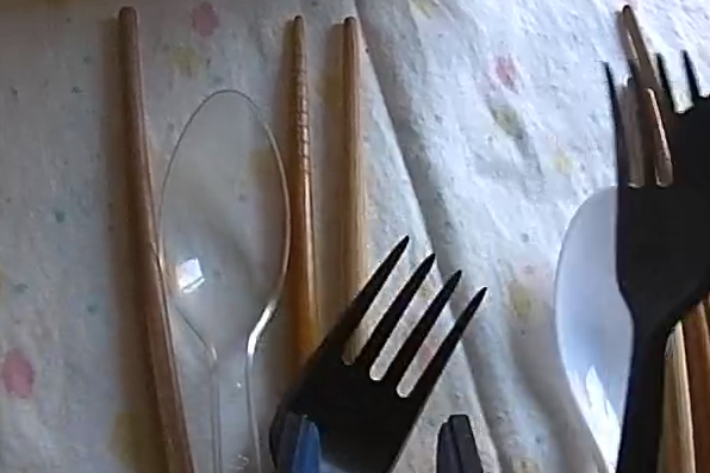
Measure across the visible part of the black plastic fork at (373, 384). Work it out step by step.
True size ≈ 2.6 cm
Edge pixels: (314, 350), (420, 412)
Size in pixels = √((420 - 314)² + (412 - 350)²) = 123 px
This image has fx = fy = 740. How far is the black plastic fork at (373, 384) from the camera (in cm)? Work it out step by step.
Depth = focal length · true size / size in pixels = 740 · 2.6 / 123 = 15.6 cm
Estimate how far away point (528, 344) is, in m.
0.171
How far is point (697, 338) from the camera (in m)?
0.188
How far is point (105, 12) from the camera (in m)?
0.157
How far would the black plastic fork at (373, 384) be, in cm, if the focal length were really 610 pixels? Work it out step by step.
Depth = focal length · true size / size in pixels = 610 · 2.6 / 123 = 12.9 cm
